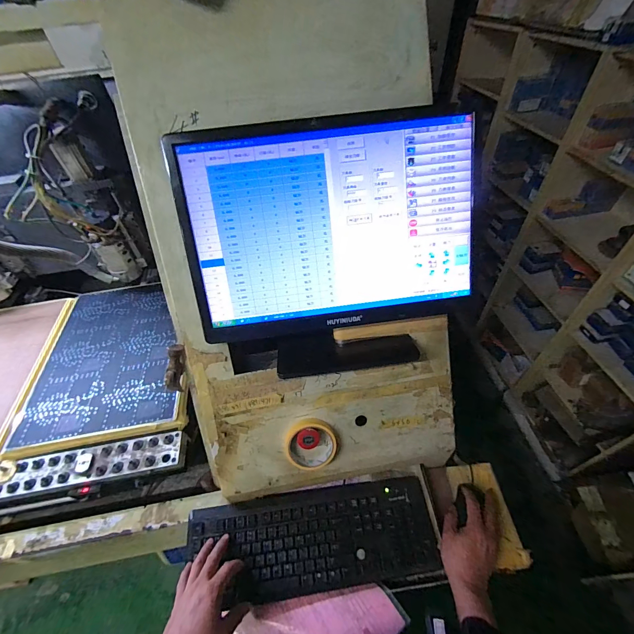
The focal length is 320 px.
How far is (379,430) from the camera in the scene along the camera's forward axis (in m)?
0.590

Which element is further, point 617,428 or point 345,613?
point 617,428

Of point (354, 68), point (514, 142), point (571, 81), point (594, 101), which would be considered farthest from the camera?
point (514, 142)

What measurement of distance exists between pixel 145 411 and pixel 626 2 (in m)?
1.775

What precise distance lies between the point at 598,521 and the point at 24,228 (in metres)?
2.172

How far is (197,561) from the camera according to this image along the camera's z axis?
519mm

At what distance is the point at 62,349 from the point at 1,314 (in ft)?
1.193

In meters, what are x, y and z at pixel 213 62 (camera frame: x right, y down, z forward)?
(-0.145, -0.357, 0.447)

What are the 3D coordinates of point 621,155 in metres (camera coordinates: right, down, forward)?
(0.943, -0.499, 0.985)

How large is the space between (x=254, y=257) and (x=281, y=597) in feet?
1.839

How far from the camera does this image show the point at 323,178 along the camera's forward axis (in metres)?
0.452

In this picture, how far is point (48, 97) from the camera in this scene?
777 mm

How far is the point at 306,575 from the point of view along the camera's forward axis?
54.6 cm

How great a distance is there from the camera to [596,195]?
1.279 meters

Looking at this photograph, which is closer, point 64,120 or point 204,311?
point 204,311

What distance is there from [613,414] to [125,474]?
1547 millimetres

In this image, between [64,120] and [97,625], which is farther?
[97,625]

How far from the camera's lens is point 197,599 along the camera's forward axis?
45.1 cm

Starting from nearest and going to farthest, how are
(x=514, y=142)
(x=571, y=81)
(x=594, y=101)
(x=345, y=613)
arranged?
(x=345, y=613) → (x=594, y=101) → (x=571, y=81) → (x=514, y=142)

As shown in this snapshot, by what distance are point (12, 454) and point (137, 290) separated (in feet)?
1.748

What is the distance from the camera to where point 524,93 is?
1.341 m

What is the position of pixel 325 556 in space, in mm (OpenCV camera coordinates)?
(15, 422, 562)

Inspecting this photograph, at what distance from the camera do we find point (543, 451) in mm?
1436
